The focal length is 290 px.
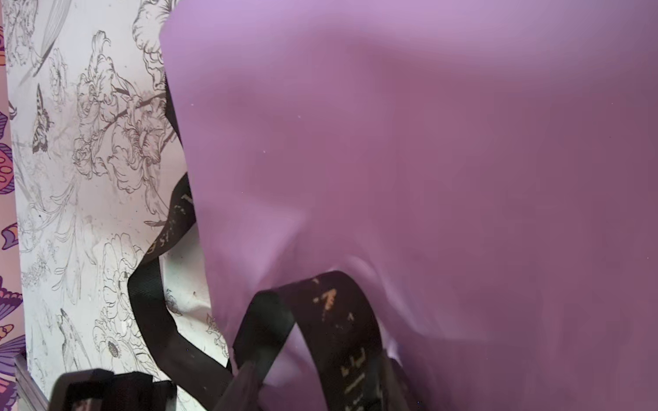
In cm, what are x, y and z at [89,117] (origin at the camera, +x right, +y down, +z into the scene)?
(-24.4, -8.4, 29.2)

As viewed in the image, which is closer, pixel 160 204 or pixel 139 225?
pixel 160 204

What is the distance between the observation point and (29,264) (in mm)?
437

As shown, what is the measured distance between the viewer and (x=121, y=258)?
281 mm

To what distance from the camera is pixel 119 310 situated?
291 mm

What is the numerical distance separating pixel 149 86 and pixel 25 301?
0.490m

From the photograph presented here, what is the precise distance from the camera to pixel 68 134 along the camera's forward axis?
0.322 meters

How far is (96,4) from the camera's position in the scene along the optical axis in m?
0.268

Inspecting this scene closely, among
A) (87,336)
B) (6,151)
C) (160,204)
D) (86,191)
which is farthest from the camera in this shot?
(6,151)

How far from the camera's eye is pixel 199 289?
0.719 ft

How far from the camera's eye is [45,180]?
37.4cm

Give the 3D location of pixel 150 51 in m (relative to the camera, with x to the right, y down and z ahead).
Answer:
(-0.140, -0.113, 0.228)

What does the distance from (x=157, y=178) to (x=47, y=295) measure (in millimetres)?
341

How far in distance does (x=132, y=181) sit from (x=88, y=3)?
0.171 meters

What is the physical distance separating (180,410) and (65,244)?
0.844 feet

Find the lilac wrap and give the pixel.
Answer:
(451, 135)

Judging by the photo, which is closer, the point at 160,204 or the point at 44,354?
the point at 160,204

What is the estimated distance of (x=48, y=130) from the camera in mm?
353
